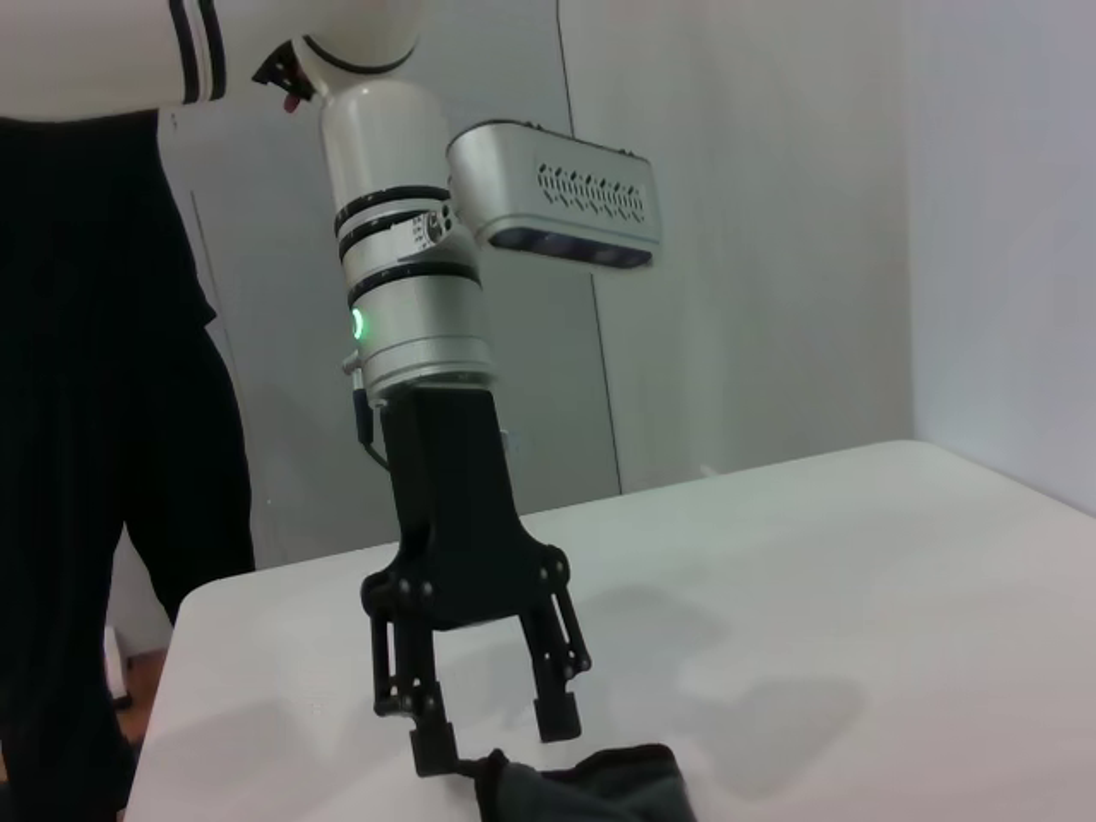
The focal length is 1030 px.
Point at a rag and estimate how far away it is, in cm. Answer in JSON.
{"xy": [583, 790], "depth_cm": 44.1}
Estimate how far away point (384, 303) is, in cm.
43.9
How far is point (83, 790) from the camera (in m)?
1.31
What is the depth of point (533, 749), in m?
0.51
